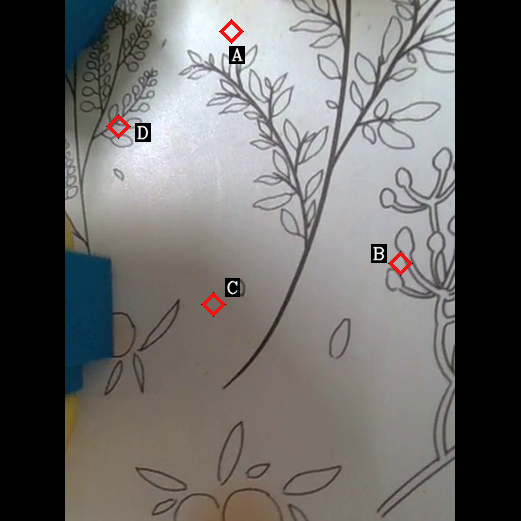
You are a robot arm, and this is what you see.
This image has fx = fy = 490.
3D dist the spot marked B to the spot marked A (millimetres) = 55
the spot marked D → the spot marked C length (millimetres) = 42
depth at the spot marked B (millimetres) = 83
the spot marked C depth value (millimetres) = 89
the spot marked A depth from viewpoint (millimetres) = 99
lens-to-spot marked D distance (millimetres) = 101
